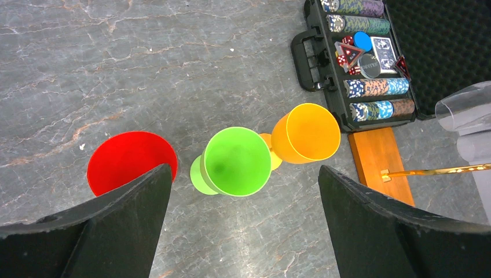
Nudging the red cup near column 134, row 152 sideways with fingers on its right side in the camera's view: toward the gripper or away from the gripper?
[A] toward the gripper
[B] away from the gripper

B

If x-coordinates increased from the right edge toward the left edge, would the green cup near column 230, row 170 have a higher x-coordinate than the orange cup near column 306, row 135?
[A] no
[B] yes

B

Taking horizontal pixel position as a number rising toward the right, does the red cup near column 134, row 152 score higher than the orange cup near column 306, row 135?
[A] no
[B] yes

A

If someone said the red cup near column 134, row 152 is nearer the camera than the orange cup near column 306, row 135, would they be right or wrong?
[A] right
[B] wrong

A

